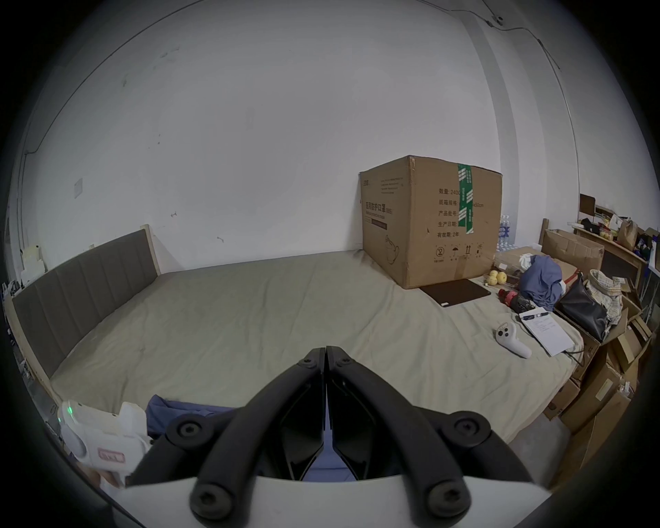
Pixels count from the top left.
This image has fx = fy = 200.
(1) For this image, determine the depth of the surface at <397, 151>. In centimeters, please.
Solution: 109.7 centimetres
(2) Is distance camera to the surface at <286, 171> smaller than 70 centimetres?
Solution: No
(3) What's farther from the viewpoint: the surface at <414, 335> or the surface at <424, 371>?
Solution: The surface at <414, 335>
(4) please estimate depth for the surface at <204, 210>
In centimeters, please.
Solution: 104.7 centimetres
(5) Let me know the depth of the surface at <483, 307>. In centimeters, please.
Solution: 53.0 centimetres
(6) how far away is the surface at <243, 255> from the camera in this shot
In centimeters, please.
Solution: 118.5 centimetres
